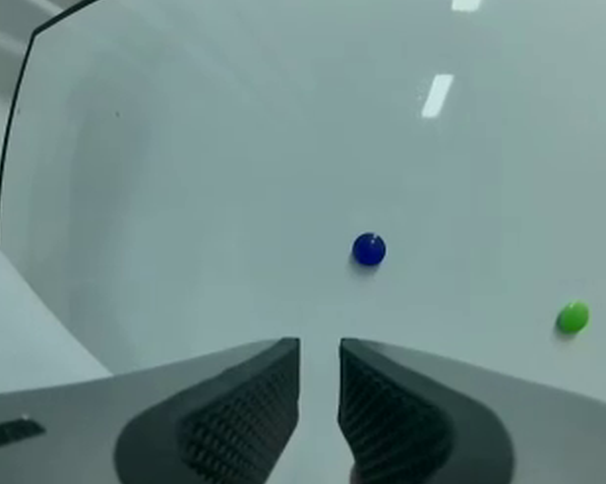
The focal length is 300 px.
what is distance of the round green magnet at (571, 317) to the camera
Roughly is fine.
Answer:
221 millimetres
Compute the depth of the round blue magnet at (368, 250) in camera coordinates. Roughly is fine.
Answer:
268 millimetres
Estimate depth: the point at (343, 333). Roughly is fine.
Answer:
284 millimetres
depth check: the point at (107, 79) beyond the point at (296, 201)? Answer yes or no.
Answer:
yes
